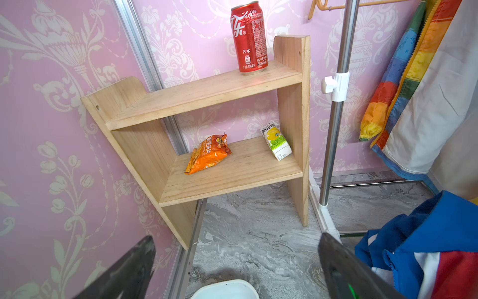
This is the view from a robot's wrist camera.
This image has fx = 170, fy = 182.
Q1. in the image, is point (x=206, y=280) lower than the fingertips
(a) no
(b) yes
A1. b

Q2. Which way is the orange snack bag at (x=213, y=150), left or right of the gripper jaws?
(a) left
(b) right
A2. a

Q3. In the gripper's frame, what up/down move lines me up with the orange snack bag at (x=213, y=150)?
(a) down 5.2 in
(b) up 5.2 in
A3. a

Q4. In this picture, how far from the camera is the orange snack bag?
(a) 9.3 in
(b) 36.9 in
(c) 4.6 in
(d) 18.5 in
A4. d

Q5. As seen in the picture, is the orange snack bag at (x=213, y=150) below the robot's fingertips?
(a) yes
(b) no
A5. b

